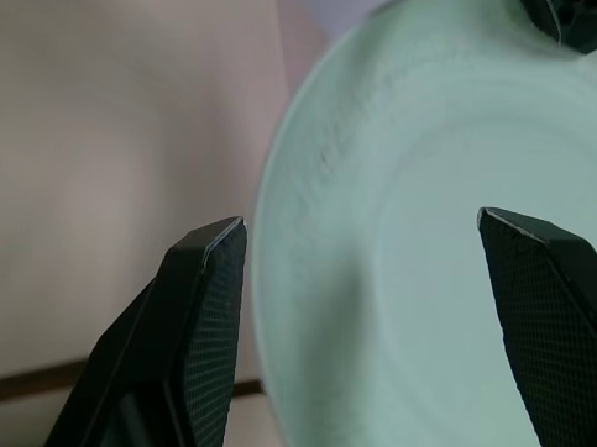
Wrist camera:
Question: Along the viewing direction, how far away is the surface at (x=459, y=35) (inches)? Format: JSON
Answer: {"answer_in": 6.3}

Question: So which is further, the surface at (x=541, y=293) or the surface at (x=574, y=152)? Format: JSON
Answer: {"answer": "surface at (x=574, y=152)"}

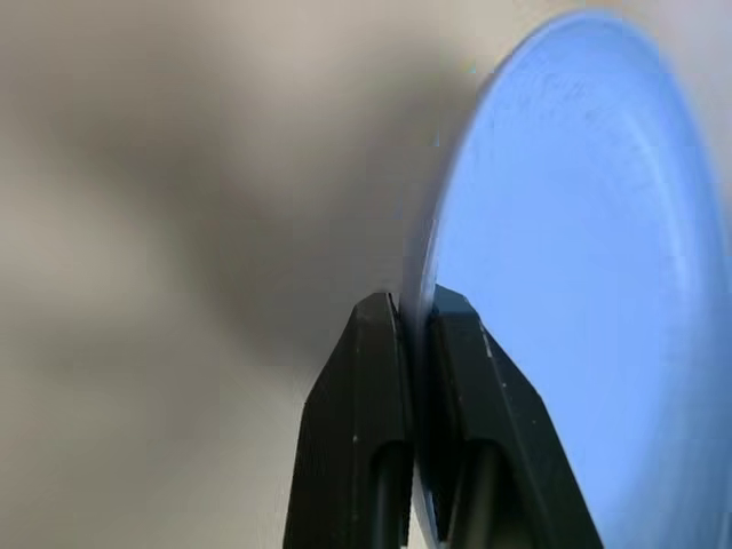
Question: Along the viewing direction, how far away is the surface at (x=512, y=365) (inches)? Format: JSON
Answer: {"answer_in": 2.8}

Question: So which is further, the surface at (x=260, y=136) or the surface at (x=650, y=323)? Format: JSON
Answer: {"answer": "surface at (x=650, y=323)"}

